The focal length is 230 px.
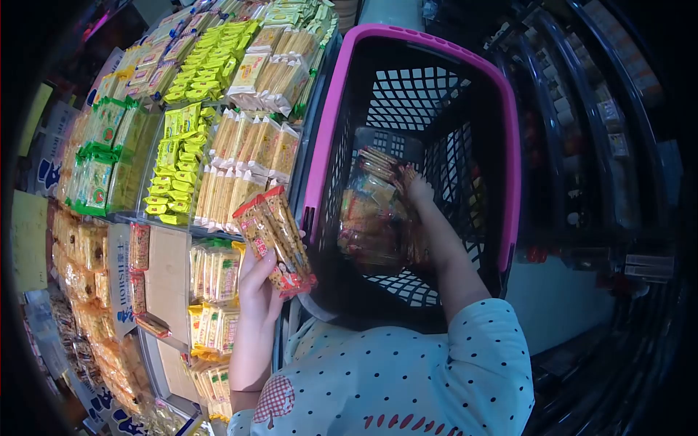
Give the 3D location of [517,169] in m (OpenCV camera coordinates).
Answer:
(0.313, -0.109, 0.336)

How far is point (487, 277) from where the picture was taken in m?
0.38

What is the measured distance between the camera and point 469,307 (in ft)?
0.75

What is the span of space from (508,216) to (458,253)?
0.13 meters

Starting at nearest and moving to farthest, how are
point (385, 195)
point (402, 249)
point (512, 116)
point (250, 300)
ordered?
point (250, 300) < point (512, 116) < point (402, 249) < point (385, 195)

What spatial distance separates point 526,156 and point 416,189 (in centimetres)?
55.2

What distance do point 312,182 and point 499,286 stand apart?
371 mm

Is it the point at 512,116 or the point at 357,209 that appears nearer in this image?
the point at 512,116

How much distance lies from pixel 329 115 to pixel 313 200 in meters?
0.13

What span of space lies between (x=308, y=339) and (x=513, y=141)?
0.54 m

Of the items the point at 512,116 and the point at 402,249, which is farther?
the point at 402,249

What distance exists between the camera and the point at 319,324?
371 mm

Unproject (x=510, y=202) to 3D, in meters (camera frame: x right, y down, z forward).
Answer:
(0.290, -0.045, 0.341)

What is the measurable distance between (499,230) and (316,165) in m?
0.35

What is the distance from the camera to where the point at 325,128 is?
31.0 cm

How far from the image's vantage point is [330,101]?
30.8 cm

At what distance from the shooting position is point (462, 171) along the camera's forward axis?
1071mm

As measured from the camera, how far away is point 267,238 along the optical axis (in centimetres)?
22.3

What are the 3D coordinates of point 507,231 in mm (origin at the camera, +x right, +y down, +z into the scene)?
(282, 9, 343)

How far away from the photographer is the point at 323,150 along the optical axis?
0.31 meters

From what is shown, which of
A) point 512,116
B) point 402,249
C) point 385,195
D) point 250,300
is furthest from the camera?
point 385,195

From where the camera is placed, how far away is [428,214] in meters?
0.46

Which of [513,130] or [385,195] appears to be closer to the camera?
[513,130]
